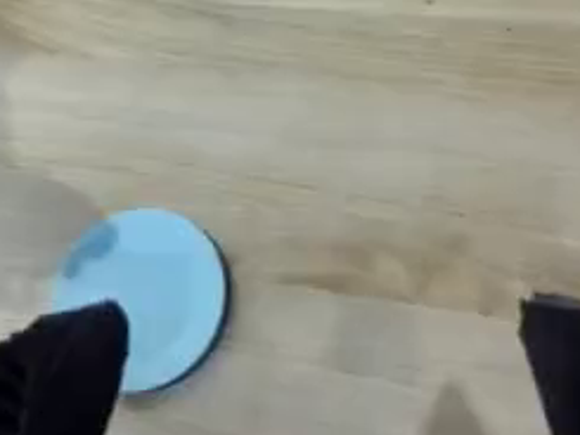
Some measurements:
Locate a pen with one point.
not visible
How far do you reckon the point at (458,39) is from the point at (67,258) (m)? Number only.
0.281
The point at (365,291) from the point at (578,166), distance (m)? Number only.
0.142
